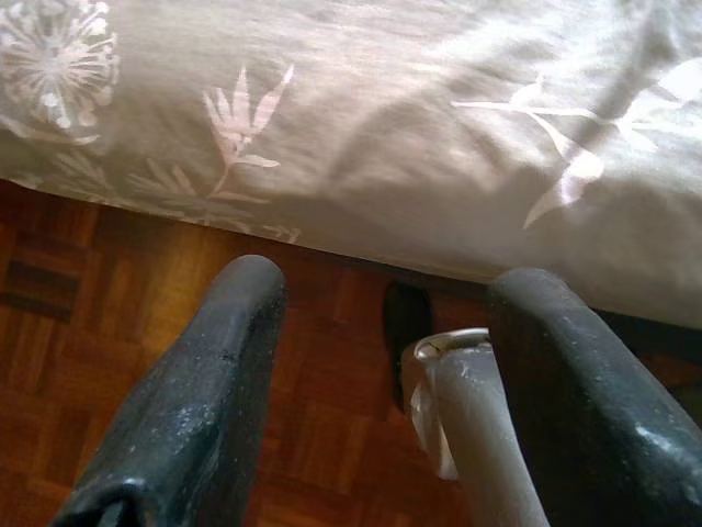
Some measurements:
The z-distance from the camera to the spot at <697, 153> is twenty-two centimetres.
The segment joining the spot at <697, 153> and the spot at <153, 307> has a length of seventy-four centimetres.
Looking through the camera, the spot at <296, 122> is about twenty-six centimetres away.
